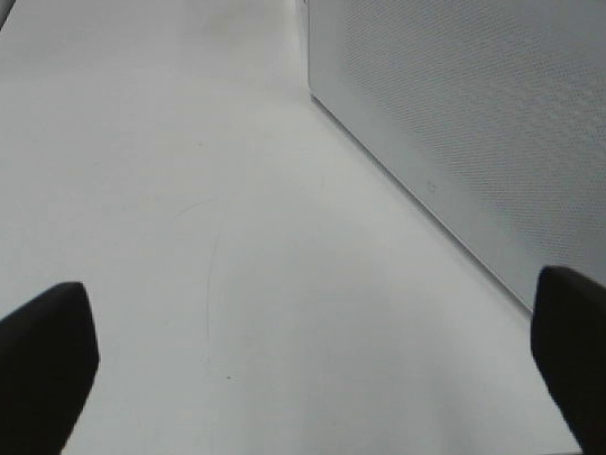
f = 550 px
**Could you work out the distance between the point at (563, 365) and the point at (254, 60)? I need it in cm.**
51.5 centimeters

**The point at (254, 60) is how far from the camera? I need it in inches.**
22.6 inches

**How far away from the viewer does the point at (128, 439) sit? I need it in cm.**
36.0 centimeters

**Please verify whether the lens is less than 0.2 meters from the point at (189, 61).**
nope

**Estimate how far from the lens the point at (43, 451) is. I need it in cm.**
10.5 centimeters

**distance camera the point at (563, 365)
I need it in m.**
0.112 meters

